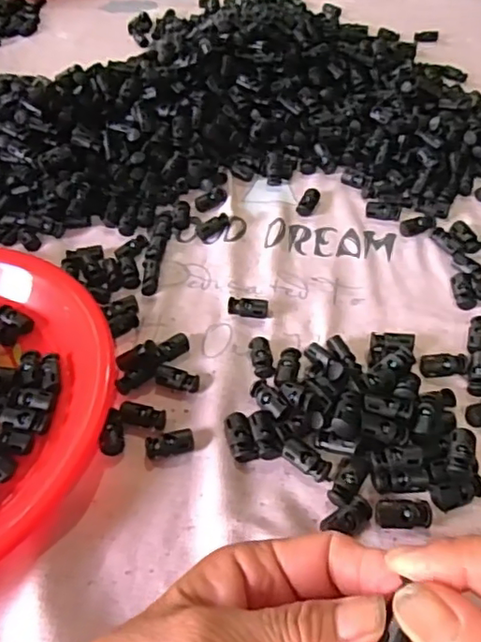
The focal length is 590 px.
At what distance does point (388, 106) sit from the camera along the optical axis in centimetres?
52.4

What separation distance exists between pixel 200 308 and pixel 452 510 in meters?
0.202

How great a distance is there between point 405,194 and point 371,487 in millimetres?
261

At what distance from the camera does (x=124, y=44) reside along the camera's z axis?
27.65 inches

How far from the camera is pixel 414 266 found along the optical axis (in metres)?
0.437

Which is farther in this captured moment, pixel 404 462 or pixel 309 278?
pixel 309 278

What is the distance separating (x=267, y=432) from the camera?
0.340 meters

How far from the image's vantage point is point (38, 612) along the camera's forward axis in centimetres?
27.6

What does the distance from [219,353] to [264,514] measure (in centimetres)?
11.0

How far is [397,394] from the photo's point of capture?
341 mm

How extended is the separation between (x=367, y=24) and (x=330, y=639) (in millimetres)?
692

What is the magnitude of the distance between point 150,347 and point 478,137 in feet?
1.135

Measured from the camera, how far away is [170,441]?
0.336 meters

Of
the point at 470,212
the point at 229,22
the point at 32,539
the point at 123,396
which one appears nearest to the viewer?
the point at 32,539

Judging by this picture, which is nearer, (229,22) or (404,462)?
(404,462)

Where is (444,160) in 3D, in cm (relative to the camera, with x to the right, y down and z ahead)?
(17.1, -13.4, 49.3)

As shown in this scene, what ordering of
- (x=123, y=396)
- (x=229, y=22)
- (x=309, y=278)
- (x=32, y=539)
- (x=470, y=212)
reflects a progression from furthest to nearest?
(x=229, y=22)
(x=470, y=212)
(x=309, y=278)
(x=123, y=396)
(x=32, y=539)

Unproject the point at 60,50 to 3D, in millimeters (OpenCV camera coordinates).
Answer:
(-214, -321, 692)

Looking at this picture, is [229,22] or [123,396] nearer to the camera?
[123,396]

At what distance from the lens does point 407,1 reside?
2.439 feet

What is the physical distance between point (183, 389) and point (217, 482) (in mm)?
65

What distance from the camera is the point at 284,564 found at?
0.747ft

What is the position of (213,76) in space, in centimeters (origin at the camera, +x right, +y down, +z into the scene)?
(-2.4, -21.6, 51.7)
